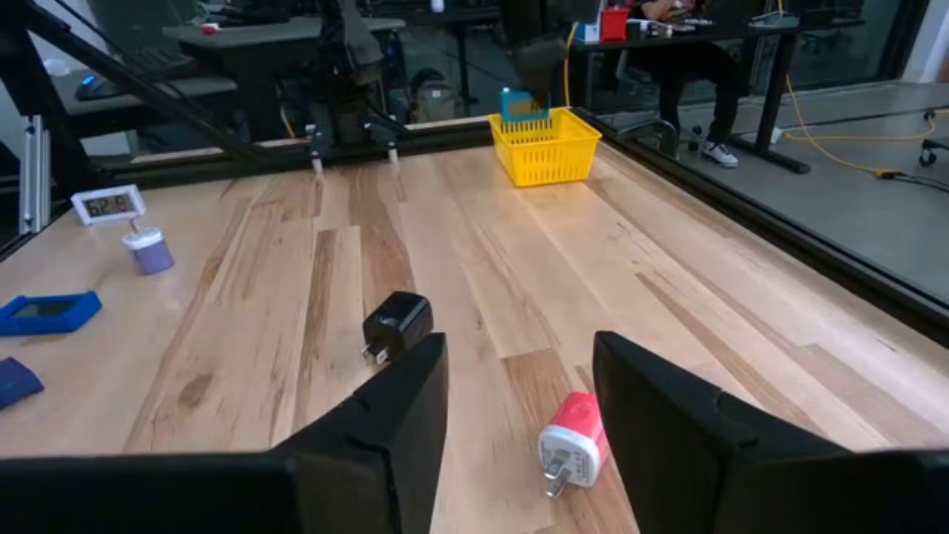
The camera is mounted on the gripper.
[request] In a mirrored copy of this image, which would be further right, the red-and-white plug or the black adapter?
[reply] the black adapter
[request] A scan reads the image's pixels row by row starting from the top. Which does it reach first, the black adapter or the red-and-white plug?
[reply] the black adapter
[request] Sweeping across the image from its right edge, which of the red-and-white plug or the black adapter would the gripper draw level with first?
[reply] the red-and-white plug
